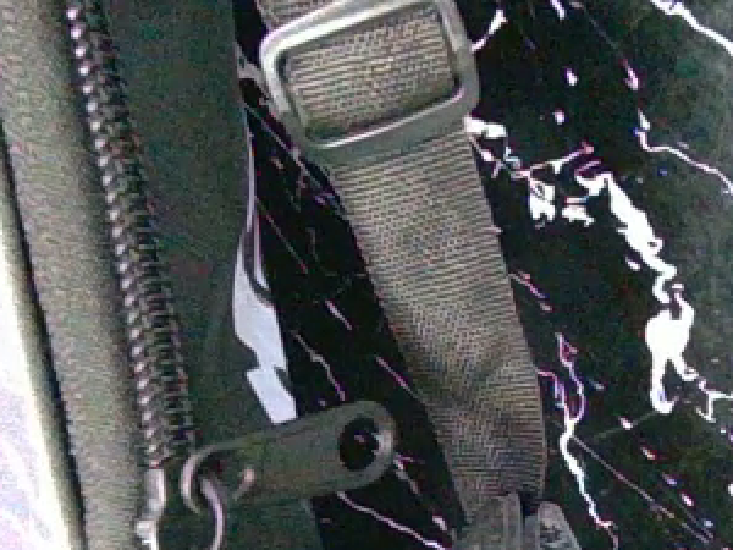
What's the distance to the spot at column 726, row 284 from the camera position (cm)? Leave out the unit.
17.8
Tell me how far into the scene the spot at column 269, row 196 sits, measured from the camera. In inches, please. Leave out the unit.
10.4
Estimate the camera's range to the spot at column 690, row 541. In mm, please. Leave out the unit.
184
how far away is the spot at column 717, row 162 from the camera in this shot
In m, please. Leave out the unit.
0.180
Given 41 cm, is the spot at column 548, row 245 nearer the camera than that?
yes
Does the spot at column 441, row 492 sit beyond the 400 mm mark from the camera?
no
